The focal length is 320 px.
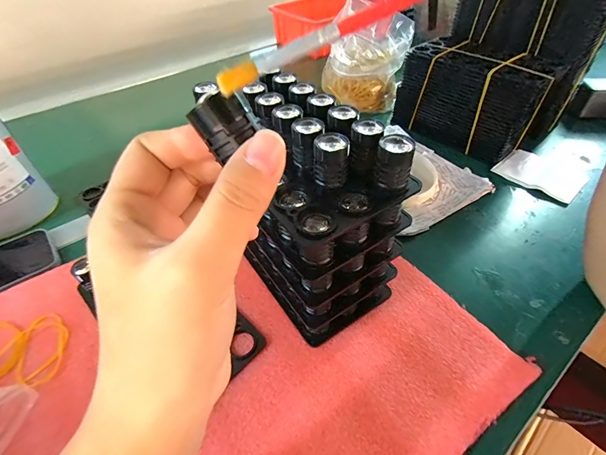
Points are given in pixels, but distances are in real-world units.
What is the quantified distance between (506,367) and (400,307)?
3.76 inches

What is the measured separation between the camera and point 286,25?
0.81 meters

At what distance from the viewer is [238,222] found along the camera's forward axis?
109mm

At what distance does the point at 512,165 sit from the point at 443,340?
1.002ft

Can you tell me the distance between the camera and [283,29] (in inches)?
32.64

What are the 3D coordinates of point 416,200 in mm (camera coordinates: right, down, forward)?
(145, -35, 413)

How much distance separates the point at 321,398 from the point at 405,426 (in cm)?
6.5

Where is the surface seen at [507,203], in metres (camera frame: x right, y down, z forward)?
(0.264, -0.031, 0.419)

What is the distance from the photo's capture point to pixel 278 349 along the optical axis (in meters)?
0.29

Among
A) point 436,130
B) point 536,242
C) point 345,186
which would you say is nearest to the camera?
point 345,186

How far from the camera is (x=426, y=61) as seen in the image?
18.73 inches

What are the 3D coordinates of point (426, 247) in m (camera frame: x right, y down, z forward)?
(0.142, 0.022, 0.370)

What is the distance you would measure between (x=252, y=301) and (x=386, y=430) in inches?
6.34

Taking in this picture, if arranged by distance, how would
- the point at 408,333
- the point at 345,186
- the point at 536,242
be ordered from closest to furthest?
the point at 345,186
the point at 408,333
the point at 536,242

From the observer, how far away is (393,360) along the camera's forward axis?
27.9 cm

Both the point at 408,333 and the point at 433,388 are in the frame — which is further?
the point at 408,333

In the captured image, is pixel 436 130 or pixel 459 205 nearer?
pixel 459 205

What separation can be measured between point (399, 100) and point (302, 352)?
1.439 feet

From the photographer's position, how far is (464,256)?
1.194 ft

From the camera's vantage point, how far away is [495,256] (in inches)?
14.37

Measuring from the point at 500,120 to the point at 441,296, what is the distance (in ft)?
0.96

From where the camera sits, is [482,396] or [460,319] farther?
[460,319]

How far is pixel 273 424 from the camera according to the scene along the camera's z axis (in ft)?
0.82
